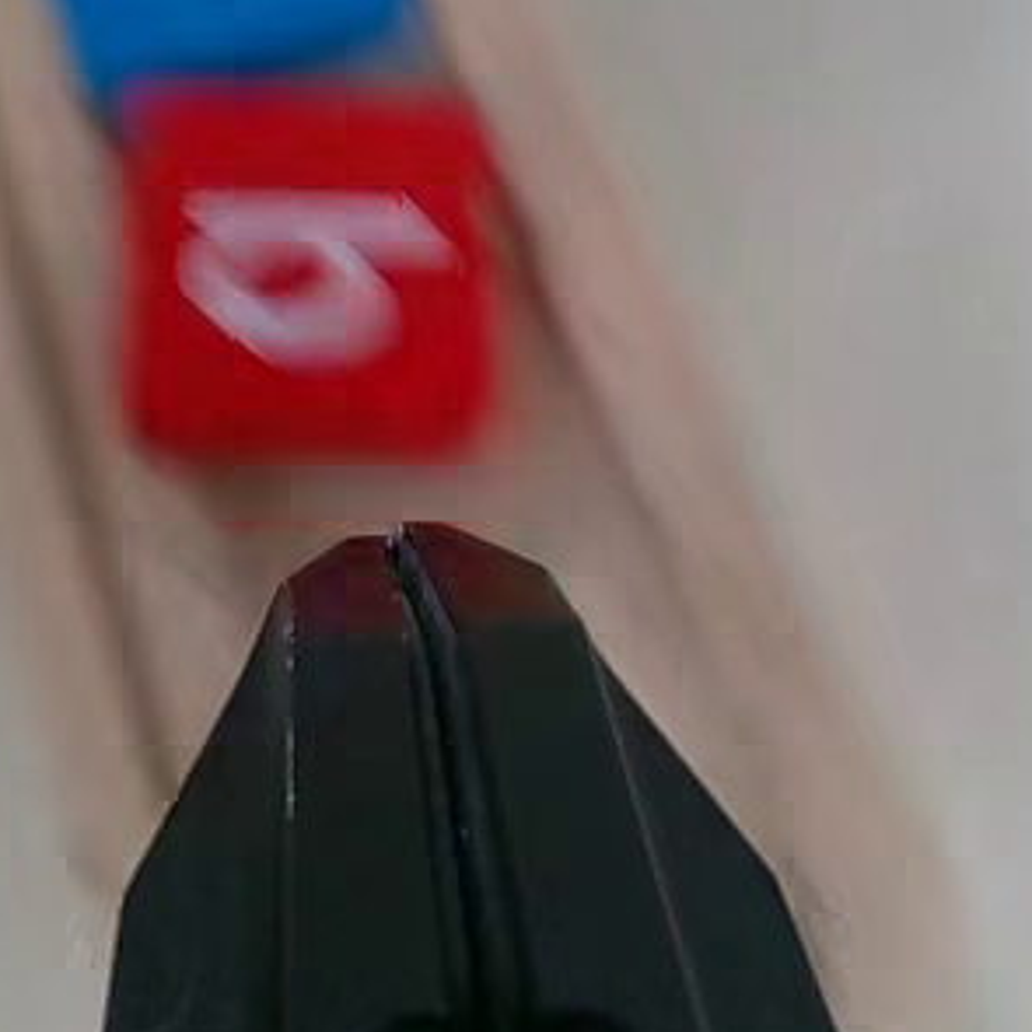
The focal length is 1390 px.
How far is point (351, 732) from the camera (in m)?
0.068
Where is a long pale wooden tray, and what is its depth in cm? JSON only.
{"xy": [613, 481], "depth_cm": 11.8}
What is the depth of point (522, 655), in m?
0.071
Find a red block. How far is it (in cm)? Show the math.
Location: (313, 271)
Edge pixels: (127, 272), (491, 272)
Size in the image = 491 - 127 = 364 px
Physical size ~ 3.0 cm
Distance = focal length * physical size / size in the image = 1390 * 3.0 / 364 = 11.5 cm
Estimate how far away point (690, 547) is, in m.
0.115
